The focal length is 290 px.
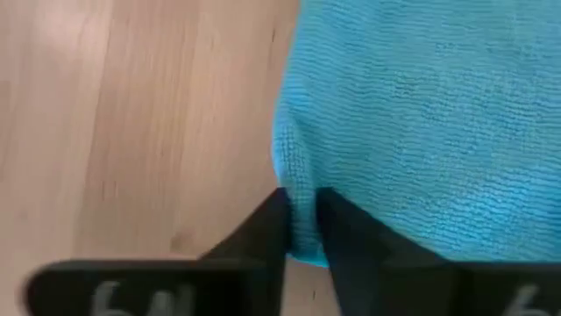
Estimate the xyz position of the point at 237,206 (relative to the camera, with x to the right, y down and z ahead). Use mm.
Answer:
(-16, 18, 105)

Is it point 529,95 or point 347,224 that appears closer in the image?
point 347,224

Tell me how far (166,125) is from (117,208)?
39 millimetres

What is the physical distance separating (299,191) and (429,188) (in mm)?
51

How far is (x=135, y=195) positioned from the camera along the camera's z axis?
0.113m

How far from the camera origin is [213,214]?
0.349ft

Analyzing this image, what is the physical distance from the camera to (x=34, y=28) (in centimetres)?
12.8

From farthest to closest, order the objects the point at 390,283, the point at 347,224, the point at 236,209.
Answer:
the point at 236,209
the point at 347,224
the point at 390,283

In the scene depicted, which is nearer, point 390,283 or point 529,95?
point 390,283

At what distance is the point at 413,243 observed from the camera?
0.066 m

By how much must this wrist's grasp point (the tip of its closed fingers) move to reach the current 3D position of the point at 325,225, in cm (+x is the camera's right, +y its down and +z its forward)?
(0.5, 0.4, -1.1)

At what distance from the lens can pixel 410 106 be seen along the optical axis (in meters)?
0.116

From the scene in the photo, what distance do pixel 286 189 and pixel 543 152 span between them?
100mm

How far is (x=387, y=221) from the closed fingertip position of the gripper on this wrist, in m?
0.032

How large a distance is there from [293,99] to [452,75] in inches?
2.59

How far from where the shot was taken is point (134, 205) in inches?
4.42

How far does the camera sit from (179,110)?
11.2cm

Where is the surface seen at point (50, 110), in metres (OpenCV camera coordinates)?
(-0.101, -0.021, 0.123)

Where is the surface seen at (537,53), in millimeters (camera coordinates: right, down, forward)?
(104, -42, 113)

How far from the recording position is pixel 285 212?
0.293ft

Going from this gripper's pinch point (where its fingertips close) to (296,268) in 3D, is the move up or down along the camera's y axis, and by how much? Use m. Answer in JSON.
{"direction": "down", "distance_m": 0.021}

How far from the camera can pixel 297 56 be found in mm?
117

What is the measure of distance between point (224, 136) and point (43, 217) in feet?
0.286

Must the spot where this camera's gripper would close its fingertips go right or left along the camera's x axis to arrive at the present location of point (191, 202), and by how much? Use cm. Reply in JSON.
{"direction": "left", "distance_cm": 4.4}

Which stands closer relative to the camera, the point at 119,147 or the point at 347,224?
the point at 347,224

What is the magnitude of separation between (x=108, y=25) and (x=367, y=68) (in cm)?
11.3

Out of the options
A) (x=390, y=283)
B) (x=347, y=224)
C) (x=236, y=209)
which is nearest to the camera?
(x=390, y=283)
